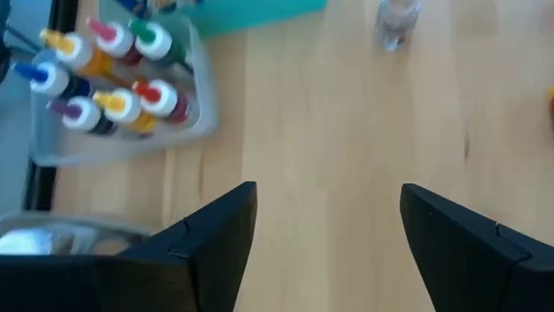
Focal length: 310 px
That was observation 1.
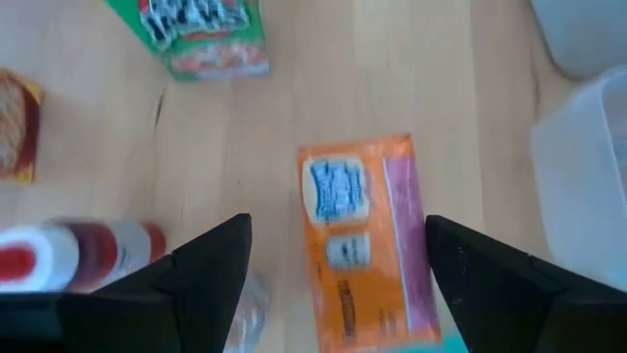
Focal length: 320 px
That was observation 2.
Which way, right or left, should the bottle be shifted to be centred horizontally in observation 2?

right

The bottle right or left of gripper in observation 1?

left

